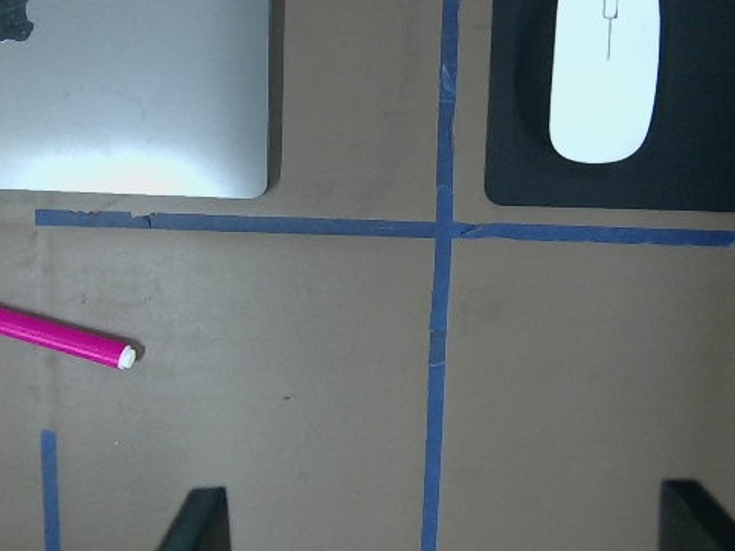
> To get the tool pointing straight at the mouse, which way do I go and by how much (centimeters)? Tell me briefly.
Just 11.0 centimetres right and 16.1 centimetres up.
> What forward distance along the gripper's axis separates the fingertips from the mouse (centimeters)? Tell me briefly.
Estimated 24.7 centimetres.
